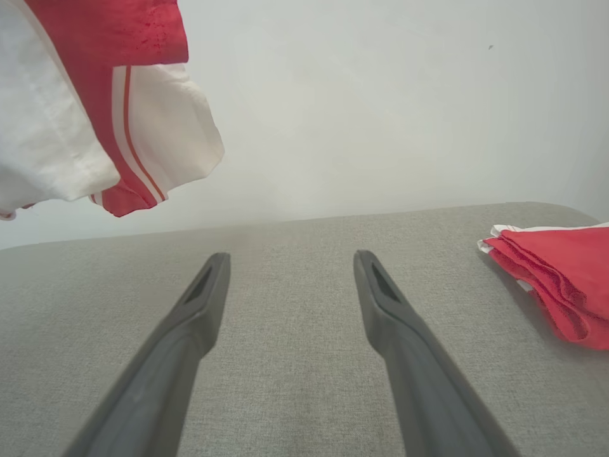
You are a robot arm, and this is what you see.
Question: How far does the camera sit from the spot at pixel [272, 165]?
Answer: 60.2 centimetres

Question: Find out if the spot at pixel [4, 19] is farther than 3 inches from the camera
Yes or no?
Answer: yes

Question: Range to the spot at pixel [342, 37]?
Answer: 49.6 centimetres

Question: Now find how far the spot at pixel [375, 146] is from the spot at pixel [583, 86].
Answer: 33.5 centimetres

